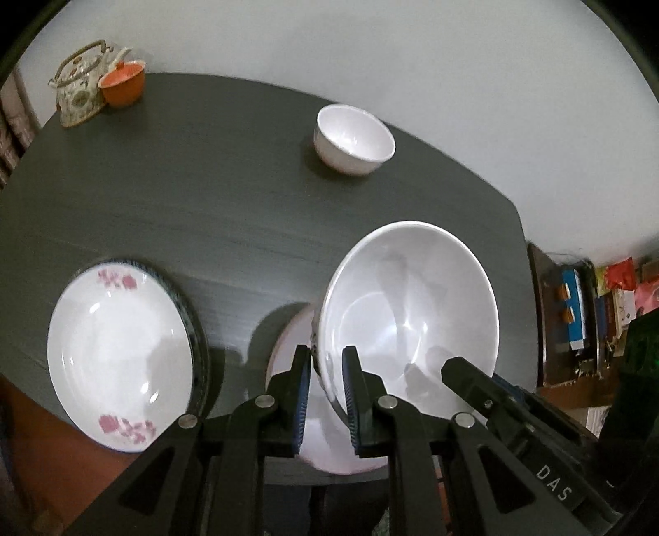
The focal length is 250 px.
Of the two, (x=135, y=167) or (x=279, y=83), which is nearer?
(x=135, y=167)

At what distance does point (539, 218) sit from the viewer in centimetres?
60.3

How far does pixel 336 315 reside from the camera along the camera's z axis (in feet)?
0.510

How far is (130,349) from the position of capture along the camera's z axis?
169 millimetres

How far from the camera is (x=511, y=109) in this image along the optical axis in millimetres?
324

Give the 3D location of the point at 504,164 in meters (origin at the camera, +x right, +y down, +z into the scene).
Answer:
(0.429, -0.278, 0.465)

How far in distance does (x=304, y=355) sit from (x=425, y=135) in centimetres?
52.5

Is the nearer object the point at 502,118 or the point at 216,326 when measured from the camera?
the point at 216,326

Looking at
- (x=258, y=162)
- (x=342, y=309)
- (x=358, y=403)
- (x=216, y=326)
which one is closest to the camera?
(x=358, y=403)

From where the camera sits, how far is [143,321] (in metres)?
0.180

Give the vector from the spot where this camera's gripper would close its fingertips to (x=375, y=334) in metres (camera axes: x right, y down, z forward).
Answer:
(0.033, 0.002, 0.038)

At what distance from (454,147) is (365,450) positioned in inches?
23.17

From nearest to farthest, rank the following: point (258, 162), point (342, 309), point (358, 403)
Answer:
point (358, 403)
point (342, 309)
point (258, 162)

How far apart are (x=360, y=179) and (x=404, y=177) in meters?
0.095

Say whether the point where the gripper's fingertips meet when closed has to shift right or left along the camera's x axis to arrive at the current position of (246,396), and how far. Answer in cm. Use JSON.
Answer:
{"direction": "left", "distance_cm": 7.2}

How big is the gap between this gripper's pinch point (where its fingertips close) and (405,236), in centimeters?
7.6

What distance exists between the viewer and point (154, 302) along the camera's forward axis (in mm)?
185

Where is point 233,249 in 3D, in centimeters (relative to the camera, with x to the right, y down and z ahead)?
(-9.5, -3.1, 25.0)

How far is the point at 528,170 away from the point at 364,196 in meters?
0.497

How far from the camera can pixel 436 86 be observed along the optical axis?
1.096 ft

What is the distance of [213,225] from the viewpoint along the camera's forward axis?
249 millimetres

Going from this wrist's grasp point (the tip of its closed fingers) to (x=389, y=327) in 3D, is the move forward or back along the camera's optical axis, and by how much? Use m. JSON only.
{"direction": "forward", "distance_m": 0.041}

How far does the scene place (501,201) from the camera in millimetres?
552

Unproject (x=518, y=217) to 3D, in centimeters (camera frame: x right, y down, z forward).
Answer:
(56.2, -18.2, 58.5)

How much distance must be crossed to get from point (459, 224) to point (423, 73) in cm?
28.7

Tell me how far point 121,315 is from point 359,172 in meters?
0.326
